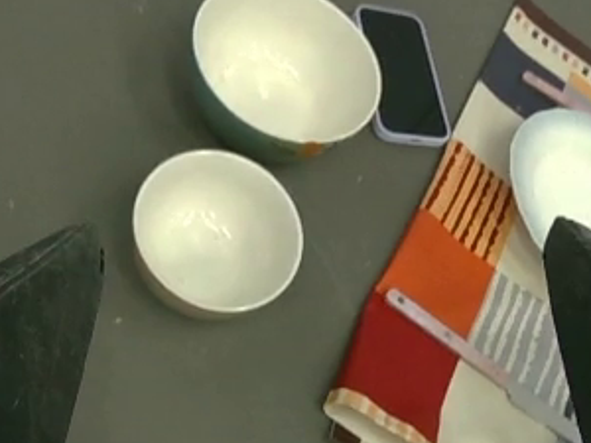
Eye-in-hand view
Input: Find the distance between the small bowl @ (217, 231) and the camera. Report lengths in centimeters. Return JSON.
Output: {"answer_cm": 56.0}
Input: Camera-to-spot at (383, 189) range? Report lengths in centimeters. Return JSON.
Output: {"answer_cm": 65.4}
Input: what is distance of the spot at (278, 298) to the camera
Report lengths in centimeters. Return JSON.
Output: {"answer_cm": 57.2}
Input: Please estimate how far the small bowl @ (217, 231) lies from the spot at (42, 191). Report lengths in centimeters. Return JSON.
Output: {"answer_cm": 12.4}
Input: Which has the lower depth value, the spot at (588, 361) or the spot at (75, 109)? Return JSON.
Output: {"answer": "spot at (588, 361)"}
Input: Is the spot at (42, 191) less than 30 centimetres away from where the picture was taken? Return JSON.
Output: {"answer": false}
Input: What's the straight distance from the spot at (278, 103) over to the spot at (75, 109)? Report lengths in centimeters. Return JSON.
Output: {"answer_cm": 16.4}
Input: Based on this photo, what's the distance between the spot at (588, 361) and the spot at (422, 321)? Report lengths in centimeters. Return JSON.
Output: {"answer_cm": 48.1}
